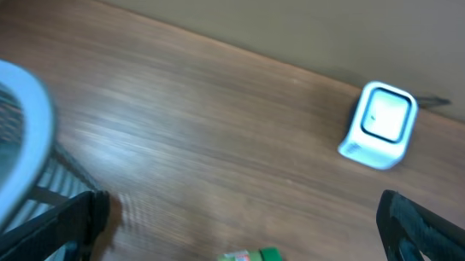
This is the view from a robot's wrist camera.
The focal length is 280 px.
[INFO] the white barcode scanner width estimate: 96 millimeters
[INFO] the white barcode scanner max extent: 138 millimeters
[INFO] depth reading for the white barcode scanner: 444 millimeters
